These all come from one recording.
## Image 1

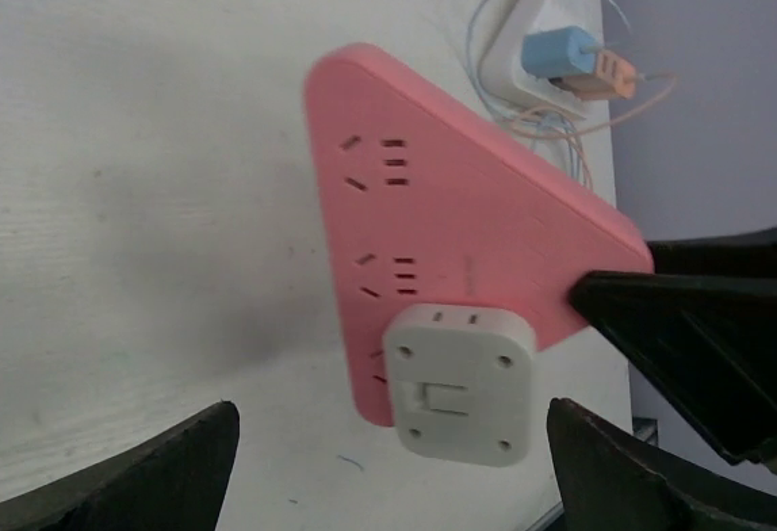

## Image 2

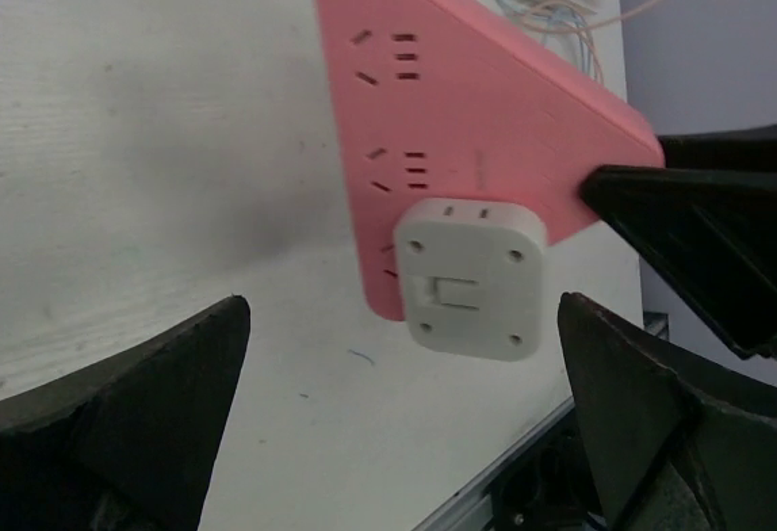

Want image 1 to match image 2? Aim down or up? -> down
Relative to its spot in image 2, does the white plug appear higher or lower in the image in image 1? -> lower
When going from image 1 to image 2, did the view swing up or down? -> down
